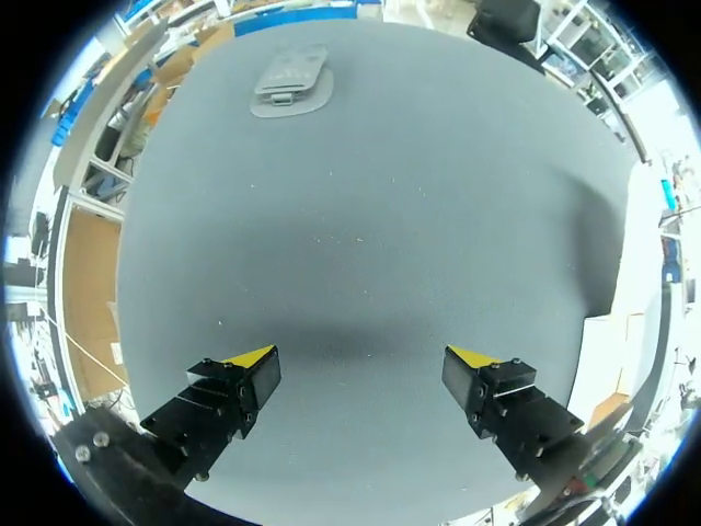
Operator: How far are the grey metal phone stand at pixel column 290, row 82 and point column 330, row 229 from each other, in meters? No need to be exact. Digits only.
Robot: 0.15
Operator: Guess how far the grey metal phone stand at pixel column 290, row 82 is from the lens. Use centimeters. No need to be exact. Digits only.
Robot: 15
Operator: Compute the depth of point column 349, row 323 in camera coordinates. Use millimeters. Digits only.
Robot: 156
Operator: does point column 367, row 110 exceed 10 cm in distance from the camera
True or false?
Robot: True.
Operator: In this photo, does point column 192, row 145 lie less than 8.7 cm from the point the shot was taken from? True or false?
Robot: False.
